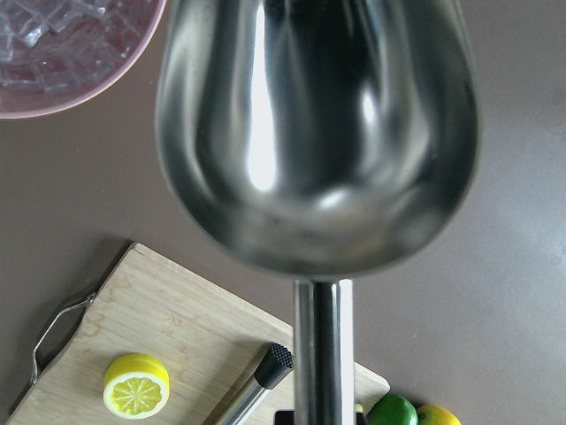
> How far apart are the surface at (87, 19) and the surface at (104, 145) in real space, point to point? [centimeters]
Around 10.4 cm.
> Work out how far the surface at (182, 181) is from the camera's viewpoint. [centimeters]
Around 12.0 cm.
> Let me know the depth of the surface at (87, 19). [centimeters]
Around 25.9 cm.
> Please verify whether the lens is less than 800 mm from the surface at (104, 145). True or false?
True.
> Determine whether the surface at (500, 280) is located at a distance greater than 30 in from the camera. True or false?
False.
